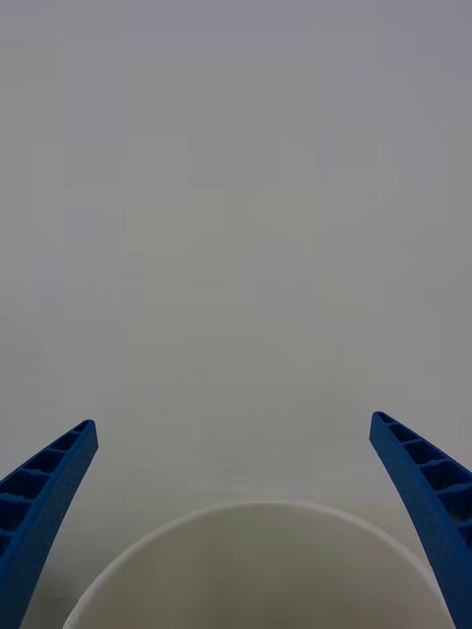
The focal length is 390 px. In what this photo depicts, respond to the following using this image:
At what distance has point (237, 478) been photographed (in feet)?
0.973

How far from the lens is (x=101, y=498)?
0.324m

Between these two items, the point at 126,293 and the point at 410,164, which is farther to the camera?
the point at 126,293

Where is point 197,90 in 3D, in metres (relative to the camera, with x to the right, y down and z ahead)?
(-0.026, -0.158, 0.269)

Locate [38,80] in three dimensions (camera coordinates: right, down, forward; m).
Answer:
(-0.144, -0.174, 0.282)

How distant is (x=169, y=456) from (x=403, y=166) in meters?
0.272

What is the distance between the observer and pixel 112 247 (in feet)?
0.950

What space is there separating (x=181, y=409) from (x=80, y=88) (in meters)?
0.249

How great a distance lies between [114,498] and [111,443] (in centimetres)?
5.0

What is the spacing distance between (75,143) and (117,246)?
82 millimetres

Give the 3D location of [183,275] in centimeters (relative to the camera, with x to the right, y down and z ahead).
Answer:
(-3.7, -2.9, 28.0)

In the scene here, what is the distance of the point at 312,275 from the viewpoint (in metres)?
0.264

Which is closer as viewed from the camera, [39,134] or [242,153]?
[242,153]

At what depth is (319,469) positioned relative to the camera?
28.3 cm

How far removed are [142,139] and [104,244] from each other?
0.081 meters

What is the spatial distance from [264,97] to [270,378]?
19.7cm

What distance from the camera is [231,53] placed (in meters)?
0.264

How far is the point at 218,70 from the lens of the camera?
0.873ft

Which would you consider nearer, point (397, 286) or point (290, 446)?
point (397, 286)

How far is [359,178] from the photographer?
258mm

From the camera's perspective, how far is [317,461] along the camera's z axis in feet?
0.927
